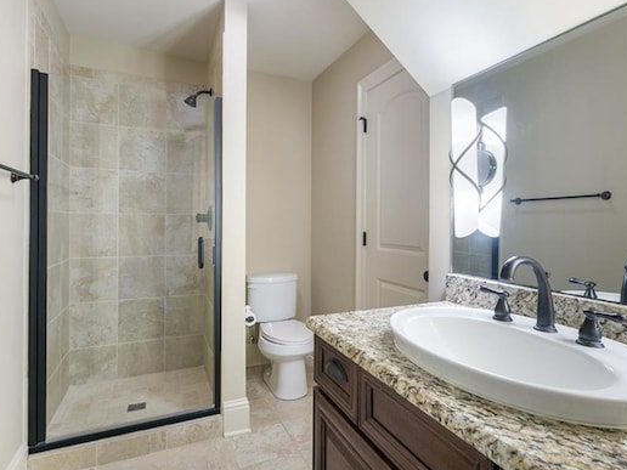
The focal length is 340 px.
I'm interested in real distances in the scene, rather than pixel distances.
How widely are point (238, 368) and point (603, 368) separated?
170 cm

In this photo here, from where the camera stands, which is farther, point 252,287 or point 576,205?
point 252,287

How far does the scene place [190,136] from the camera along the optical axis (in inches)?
100

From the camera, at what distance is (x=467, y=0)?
983 mm

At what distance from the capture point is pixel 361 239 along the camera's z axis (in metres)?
2.22

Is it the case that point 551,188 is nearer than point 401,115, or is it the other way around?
point 551,188

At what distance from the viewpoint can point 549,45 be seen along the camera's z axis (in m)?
0.97

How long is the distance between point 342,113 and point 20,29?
5.64ft

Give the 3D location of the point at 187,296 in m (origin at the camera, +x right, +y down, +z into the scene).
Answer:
(-0.94, 0.46, 2.64)

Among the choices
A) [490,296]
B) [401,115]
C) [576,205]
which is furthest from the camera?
[401,115]

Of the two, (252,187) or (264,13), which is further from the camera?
(252,187)

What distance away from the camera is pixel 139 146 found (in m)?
2.50

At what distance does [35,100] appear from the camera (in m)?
1.63

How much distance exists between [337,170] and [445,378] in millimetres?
2005

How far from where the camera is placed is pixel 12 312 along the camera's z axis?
1.48 m

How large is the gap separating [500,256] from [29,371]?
2.04 metres

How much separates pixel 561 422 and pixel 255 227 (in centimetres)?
240

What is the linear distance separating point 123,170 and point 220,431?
5.98ft

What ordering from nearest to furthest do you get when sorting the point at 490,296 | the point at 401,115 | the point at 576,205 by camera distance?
the point at 576,205 < the point at 490,296 < the point at 401,115

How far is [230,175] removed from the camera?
6.18 ft

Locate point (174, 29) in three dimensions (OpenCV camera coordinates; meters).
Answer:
(-0.87, -1.30, 2.18)

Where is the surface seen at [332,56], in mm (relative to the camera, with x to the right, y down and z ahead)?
(139, -1291, 2431)

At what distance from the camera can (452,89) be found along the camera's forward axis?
129cm
